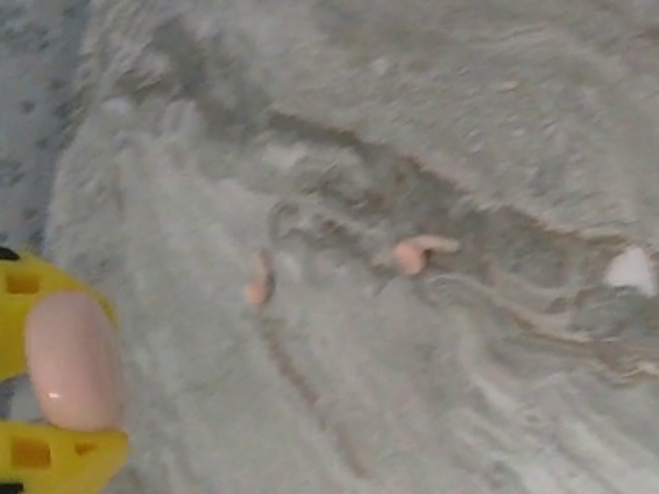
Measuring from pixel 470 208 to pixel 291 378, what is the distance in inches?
5.62

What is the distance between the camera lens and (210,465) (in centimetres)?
45.5

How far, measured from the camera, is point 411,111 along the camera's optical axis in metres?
0.373

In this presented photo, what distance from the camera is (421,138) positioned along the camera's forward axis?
0.365 m

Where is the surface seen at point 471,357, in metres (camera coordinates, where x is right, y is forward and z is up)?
(0.062, 0.324, -0.048)

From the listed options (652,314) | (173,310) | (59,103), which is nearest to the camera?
(652,314)

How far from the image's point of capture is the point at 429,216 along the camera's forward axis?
0.355 meters

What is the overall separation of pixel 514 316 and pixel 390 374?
0.075 metres

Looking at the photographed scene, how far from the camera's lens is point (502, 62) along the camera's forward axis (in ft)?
1.100

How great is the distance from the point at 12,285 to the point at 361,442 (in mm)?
177

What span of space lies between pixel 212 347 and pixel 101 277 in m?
0.153

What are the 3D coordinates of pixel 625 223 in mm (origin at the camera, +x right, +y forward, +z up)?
(113, 279, 9)

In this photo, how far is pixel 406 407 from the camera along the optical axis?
348 millimetres

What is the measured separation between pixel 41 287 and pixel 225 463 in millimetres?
216

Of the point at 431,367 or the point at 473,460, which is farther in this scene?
the point at 431,367

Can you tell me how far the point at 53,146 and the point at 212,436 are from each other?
0.374 meters

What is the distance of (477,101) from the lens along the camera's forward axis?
0.343m

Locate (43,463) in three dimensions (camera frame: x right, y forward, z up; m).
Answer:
(-0.078, 0.218, -0.060)

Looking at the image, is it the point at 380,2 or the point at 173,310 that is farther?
the point at 173,310

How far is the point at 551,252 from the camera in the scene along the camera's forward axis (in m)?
0.301

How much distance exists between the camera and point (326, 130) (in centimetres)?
41.8

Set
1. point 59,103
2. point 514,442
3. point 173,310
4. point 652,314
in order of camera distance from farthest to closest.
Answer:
1. point 59,103
2. point 173,310
3. point 514,442
4. point 652,314
